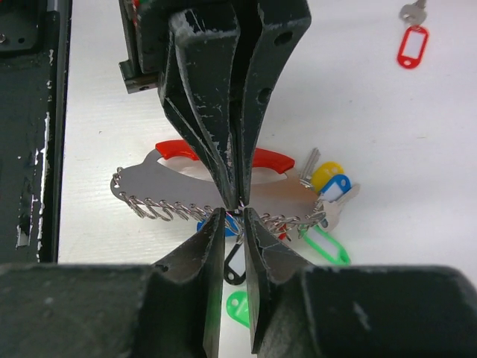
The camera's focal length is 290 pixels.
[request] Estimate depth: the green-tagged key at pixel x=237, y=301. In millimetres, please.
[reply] Roughly 228 millimetres from the viewpoint.
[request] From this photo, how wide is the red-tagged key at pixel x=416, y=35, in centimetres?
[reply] I'd say 2.3 centimetres.
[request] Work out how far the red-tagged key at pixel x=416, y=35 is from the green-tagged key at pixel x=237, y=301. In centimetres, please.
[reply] Around 30.2 centimetres, point to point.
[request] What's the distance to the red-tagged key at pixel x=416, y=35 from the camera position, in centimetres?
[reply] Roughly 28.4 centimetres from the viewpoint.
